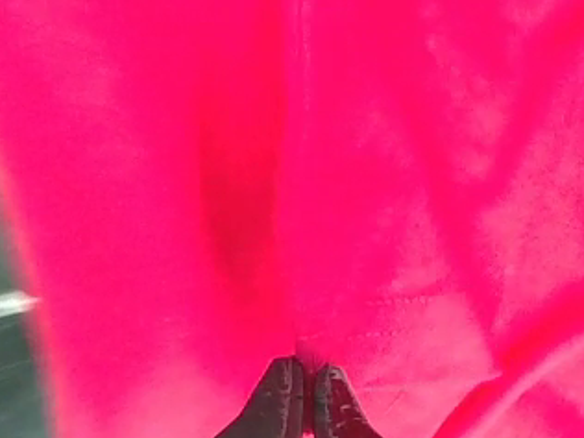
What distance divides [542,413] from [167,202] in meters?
0.115

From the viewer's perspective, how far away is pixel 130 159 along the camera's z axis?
15.0cm

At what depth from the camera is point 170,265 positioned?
6.12 inches

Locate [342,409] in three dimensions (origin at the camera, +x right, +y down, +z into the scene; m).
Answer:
(0.008, 0.030, 0.113)

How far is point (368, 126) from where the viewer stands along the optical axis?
6.23 inches

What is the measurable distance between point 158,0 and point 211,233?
0.157 ft

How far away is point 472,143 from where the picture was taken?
166 millimetres

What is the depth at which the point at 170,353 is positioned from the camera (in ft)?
0.525

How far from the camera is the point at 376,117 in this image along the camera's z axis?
159mm

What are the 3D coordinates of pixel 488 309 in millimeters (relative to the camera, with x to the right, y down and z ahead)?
(48, 22, 174)

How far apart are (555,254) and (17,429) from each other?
0.447 feet

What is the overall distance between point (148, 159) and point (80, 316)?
0.122 ft

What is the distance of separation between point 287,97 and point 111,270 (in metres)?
0.052

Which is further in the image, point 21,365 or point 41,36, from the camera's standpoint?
point 21,365

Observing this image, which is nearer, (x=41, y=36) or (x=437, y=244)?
(x=41, y=36)

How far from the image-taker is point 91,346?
157 millimetres

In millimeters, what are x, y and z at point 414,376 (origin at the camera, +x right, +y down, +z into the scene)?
(30, 38, 172)

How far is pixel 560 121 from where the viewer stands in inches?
6.65

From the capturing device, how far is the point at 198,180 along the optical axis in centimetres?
15.5

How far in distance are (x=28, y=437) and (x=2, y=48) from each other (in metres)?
0.088
